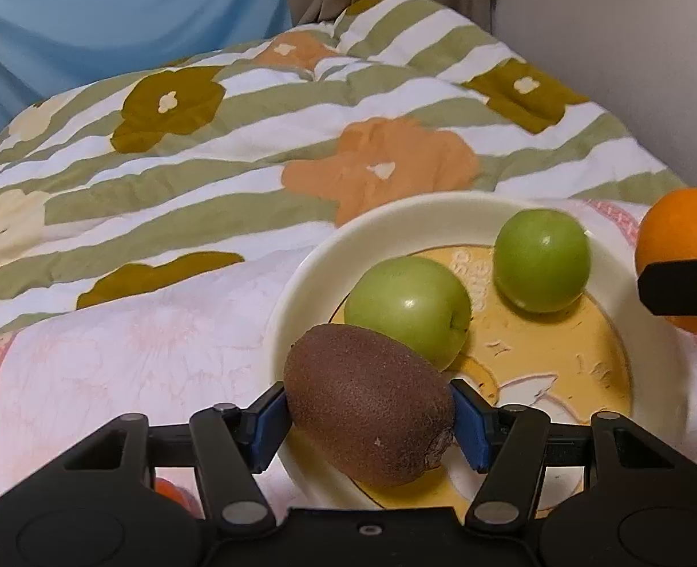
Farther one, the floral quilt located at (241, 125) or the spot at (106, 30)?
Options: the floral quilt located at (241, 125) | the spot at (106, 30)
the spot at (106, 30)
Farther one, the kiwi located at (370, 406) or the spot at (468, 310)?
Options: the spot at (468, 310) | the kiwi located at (370, 406)
the spot at (468, 310)
Farther one, the spot at (121, 355) or the spot at (306, 136)?
Options: the spot at (121, 355) | the spot at (306, 136)
the spot at (306, 136)
Farther one, the spot at (402, 417) or the plate located at (316, 263)?
Options: the spot at (402, 417) | the plate located at (316, 263)
the plate located at (316, 263)
Farther one, the spot at (417, 9) or the spot at (633, 324)?
Options: the spot at (417, 9) | the spot at (633, 324)
the spot at (417, 9)
Measure the kiwi located at (370, 406) to the plate located at (316, 263), straight line.
Options: 10.4 cm | 14.8 cm | 29.8 cm | 21.0 cm
10.4 cm
